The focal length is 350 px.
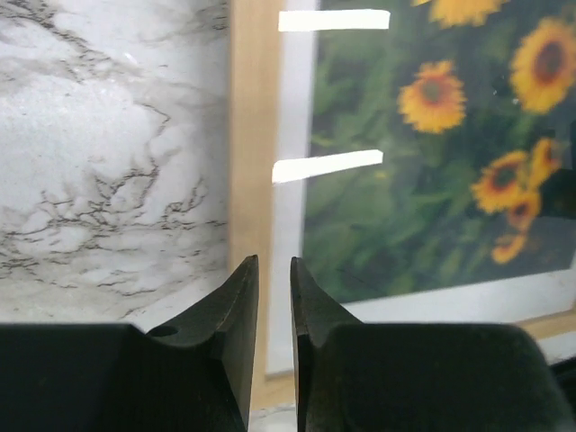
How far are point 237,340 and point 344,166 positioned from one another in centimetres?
13.6

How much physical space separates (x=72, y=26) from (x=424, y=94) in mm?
181

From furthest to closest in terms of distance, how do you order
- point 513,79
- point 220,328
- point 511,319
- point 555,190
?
1. point 511,319
2. point 555,190
3. point 513,79
4. point 220,328

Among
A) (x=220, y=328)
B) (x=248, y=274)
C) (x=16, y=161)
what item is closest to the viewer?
(x=220, y=328)

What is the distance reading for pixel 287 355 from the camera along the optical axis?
236 millimetres

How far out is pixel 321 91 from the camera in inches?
7.16

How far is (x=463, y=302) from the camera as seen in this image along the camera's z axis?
276 millimetres

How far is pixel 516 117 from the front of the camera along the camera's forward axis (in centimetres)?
22.8

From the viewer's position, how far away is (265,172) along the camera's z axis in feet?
0.620

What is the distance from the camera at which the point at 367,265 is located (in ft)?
0.760

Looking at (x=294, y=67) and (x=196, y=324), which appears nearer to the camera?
(x=196, y=324)

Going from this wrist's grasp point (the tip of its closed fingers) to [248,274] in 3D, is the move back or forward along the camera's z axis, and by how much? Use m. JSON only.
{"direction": "back", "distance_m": 0.027}

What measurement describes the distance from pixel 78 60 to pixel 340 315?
0.165m

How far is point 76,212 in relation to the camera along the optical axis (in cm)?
17.7

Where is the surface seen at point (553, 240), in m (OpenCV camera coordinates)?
(0.214, 0.017, 0.284)

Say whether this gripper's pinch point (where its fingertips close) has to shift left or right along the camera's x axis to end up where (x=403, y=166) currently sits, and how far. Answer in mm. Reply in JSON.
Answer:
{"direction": "right", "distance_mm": 75}

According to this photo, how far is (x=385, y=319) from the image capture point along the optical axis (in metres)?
0.255

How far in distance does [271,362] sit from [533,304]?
9.33 inches

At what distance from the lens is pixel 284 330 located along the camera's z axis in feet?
0.755

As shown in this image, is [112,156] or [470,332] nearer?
[470,332]

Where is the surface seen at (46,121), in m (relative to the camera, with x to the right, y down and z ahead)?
(-0.114, -0.046, 0.163)

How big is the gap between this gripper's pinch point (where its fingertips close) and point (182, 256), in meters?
0.076

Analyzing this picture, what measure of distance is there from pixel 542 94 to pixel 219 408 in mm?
268

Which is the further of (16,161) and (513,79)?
(513,79)

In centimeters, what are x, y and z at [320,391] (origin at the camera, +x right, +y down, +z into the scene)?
(0.4, 2.3, 4.8)

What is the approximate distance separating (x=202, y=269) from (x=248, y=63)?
0.378ft

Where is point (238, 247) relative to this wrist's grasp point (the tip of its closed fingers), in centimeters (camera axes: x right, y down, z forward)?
(-2.2, -0.4, 4.8)
